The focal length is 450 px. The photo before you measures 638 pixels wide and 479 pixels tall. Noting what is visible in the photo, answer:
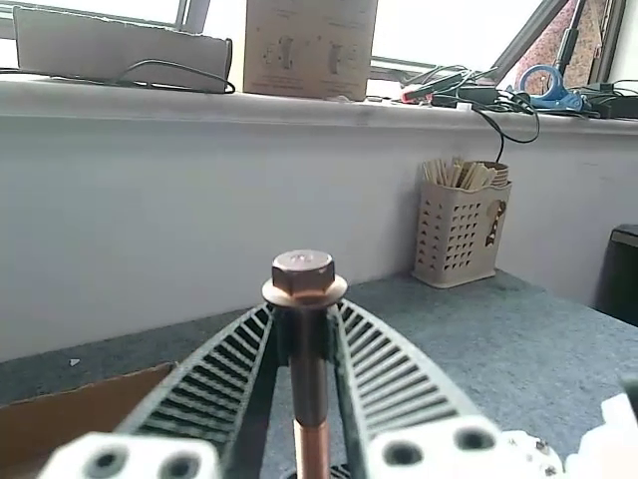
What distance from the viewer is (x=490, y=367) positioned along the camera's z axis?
0.50 metres

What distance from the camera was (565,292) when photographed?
104.2 centimetres

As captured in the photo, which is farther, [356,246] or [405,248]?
[405,248]

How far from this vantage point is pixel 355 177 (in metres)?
0.62

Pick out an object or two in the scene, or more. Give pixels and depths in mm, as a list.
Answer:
- copper bolt (304, 329): 120 mm
- white wall (198, 199): 505 mm

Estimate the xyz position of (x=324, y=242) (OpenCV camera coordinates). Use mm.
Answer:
(8, 5, 628)

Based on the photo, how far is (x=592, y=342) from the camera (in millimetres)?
571

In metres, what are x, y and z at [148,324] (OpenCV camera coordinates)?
(-0.196, 0.098, 0.520)

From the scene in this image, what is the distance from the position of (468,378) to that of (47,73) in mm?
489

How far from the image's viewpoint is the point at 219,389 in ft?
0.31

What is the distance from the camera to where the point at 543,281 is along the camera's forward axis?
3.186 feet

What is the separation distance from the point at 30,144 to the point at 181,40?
0.537ft

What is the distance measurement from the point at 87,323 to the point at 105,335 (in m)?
0.03

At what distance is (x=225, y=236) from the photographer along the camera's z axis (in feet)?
1.77

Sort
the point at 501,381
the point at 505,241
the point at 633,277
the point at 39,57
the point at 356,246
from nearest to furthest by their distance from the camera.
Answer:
the point at 39,57 < the point at 501,381 < the point at 356,246 < the point at 505,241 < the point at 633,277

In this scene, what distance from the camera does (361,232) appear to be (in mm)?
660

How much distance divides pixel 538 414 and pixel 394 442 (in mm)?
428

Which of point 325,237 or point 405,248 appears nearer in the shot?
point 325,237
